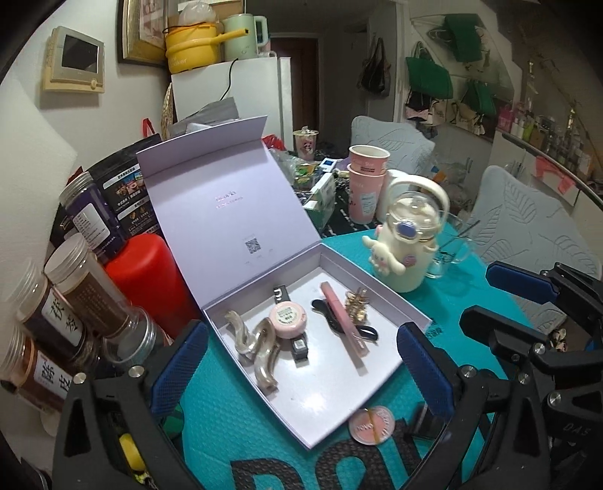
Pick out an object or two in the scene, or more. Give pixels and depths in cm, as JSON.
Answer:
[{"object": "pink stick", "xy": [343, 319], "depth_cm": 30.0}, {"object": "cream cartoon bottle", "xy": [405, 245], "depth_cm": 29.9}, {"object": "open lavender box", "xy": [381, 371], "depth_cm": 27.1}, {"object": "gold clip", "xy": [356, 303], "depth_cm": 32.2}, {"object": "pearly wavy hair clip", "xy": [260, 347], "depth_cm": 27.3}, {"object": "round pink badge", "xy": [371, 424], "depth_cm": 21.0}]

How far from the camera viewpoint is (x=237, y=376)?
0.900 feet

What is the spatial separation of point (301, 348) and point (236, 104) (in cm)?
95.0

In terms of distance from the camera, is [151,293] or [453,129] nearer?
[151,293]

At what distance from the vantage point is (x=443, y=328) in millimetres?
311

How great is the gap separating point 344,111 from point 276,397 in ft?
10.804

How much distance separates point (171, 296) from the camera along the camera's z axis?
0.268m

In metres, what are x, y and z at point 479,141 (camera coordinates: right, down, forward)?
(1.683, -1.071, 1.483)

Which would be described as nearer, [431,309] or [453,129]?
[431,309]

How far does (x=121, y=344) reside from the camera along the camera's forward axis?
0.609ft

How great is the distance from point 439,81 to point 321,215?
1.860 m

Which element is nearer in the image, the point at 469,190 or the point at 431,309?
the point at 431,309

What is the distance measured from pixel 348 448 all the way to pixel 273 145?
0.828 m

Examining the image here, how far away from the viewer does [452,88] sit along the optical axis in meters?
1.240

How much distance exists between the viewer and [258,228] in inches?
13.63

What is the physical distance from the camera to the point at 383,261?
32.5cm

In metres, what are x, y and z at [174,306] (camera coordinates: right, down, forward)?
(-0.170, 0.070, 0.275)

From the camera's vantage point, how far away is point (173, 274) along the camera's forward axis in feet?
0.896
